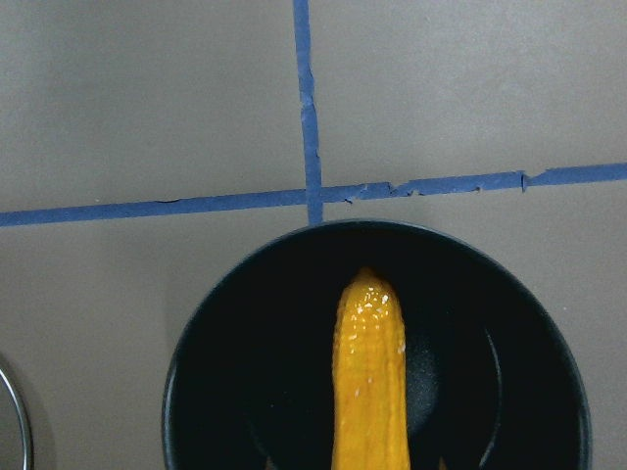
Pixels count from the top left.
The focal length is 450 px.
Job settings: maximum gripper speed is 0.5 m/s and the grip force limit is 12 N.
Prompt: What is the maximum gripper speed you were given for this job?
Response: The maximum gripper speed is 0.5 m/s.

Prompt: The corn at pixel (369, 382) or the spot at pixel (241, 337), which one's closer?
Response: the corn at pixel (369, 382)

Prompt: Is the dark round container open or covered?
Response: It is open at the top, so its inside can be seen.

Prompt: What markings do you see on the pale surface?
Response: Crossing blue lines

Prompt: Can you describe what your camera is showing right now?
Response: A yellow corn cob is seen over a dark round container on a pale surface marked with crossing blue lines, with part of another round, shiny-rimmed object at the left edge.

